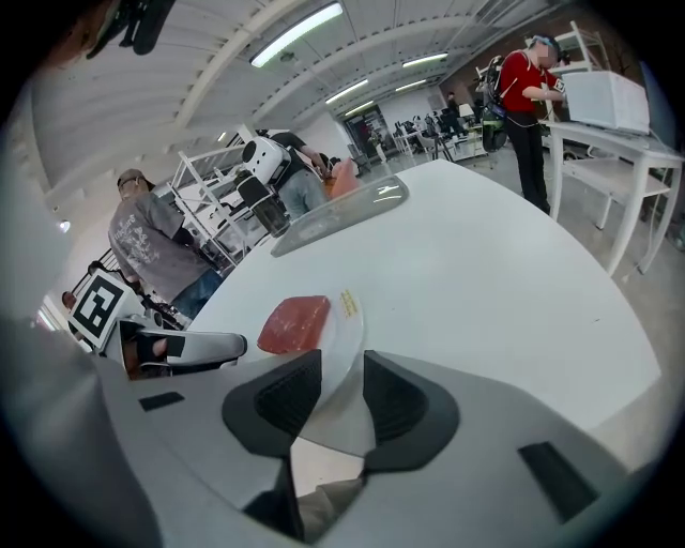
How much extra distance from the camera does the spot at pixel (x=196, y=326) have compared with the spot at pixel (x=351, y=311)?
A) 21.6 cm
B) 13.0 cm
A
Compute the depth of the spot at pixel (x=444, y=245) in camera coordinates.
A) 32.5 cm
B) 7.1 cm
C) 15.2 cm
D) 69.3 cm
C
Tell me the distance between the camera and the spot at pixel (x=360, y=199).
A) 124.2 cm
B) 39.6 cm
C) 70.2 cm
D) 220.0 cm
B
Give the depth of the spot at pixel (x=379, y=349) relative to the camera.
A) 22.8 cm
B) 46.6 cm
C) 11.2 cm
C
